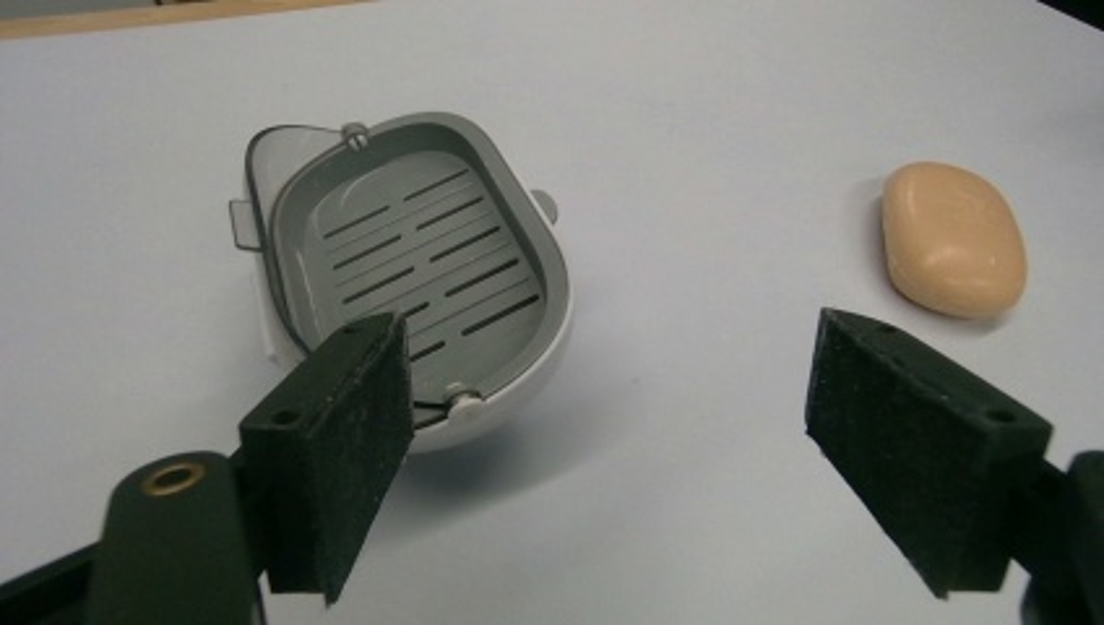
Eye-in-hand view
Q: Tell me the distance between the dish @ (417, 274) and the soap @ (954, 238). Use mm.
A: 218 mm.
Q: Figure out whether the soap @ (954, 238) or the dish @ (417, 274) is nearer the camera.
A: The dish.
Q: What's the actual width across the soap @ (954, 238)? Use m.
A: 0.058 m.
